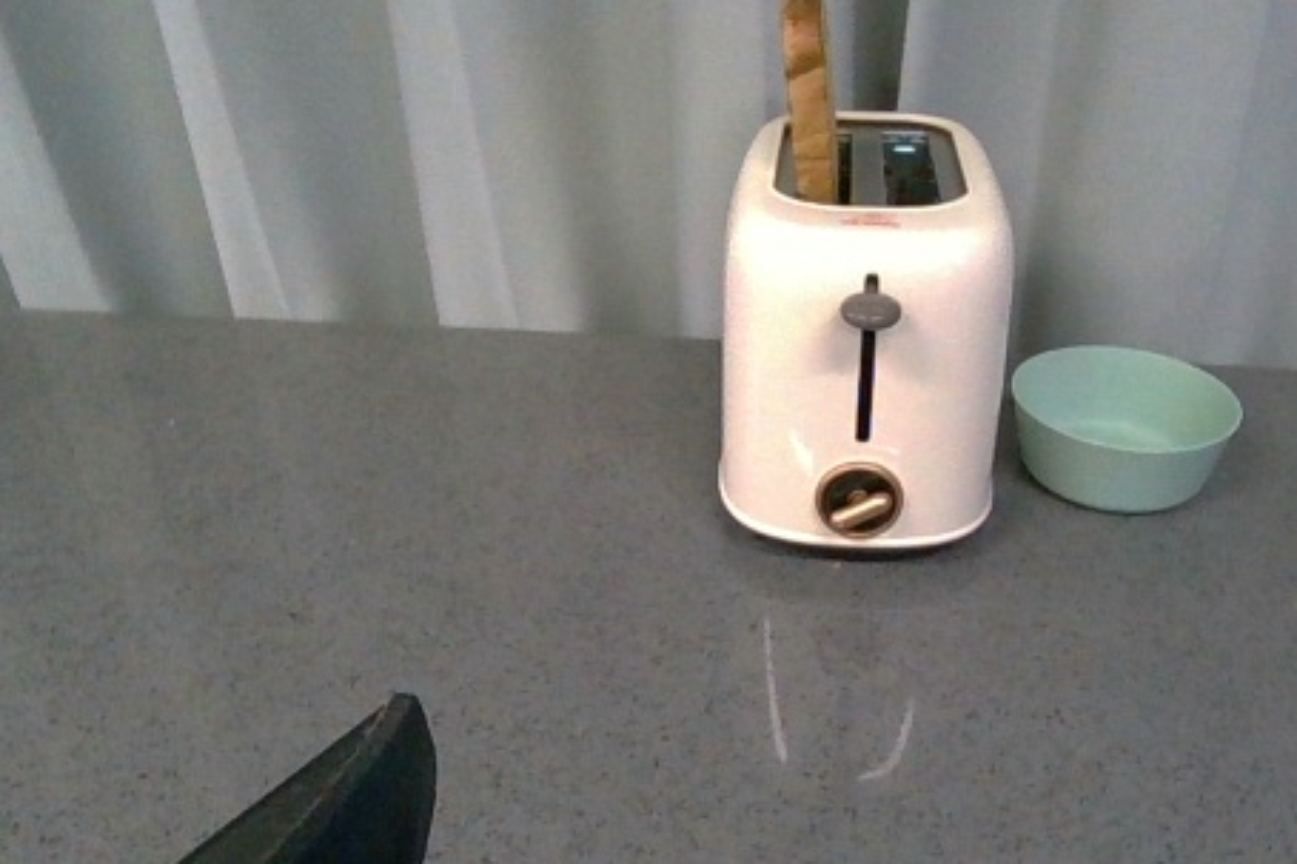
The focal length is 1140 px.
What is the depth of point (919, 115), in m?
0.665
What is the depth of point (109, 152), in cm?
75.4
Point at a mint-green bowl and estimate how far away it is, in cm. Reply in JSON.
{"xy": [1113, 451], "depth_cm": 56.1}
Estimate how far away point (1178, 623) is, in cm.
51.7
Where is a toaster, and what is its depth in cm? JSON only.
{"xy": [867, 300], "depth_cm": 45.8}
